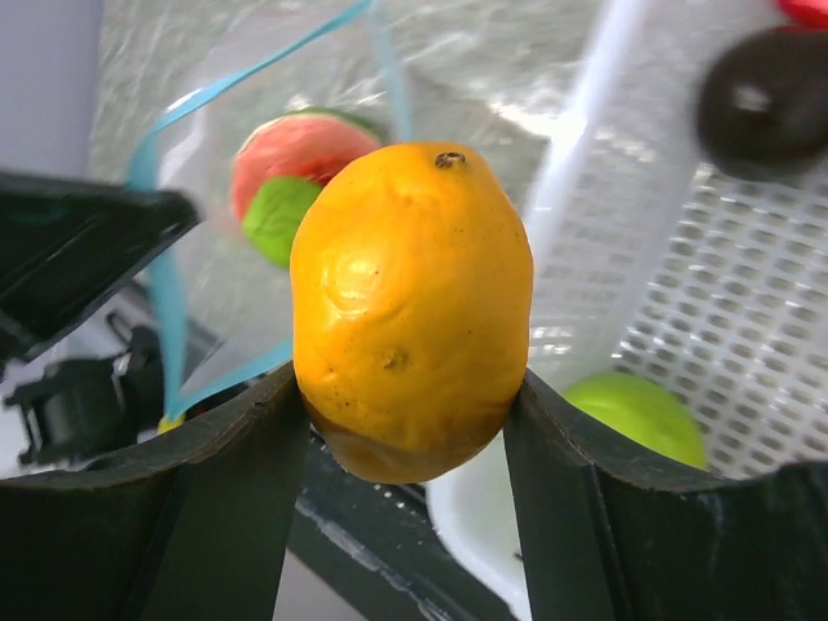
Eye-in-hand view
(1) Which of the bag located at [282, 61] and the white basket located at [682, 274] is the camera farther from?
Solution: The farther one is the bag.
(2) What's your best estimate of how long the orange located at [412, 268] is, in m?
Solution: Approximately 0.078 meters.
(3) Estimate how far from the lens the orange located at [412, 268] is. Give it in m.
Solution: That's 0.099 meters.
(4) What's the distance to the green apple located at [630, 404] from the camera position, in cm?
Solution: I'd say 23.6 centimeters.
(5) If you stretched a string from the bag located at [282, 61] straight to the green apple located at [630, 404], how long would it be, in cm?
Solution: That's roughly 37.7 centimeters.
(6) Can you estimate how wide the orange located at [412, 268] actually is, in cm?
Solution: roughly 5.3 centimeters
